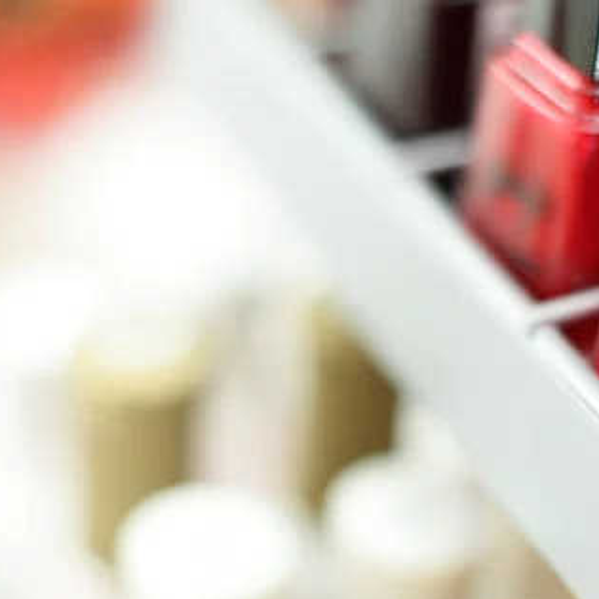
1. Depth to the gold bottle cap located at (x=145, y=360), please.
33.0 cm
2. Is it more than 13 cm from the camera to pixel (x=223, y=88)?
yes
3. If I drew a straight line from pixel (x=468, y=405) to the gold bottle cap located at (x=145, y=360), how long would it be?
8.4 cm
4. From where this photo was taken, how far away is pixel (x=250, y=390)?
35.9 cm
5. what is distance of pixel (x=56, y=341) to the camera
34.4 cm
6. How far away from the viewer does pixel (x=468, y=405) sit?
26.1 cm
